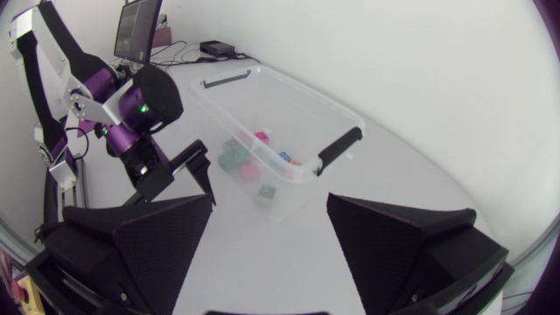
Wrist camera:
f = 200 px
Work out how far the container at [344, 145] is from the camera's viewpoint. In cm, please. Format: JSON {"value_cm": 25.0}
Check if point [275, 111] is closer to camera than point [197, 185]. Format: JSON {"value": false}
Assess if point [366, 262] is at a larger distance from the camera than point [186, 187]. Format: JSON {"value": false}
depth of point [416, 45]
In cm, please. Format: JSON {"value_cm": 44.1}
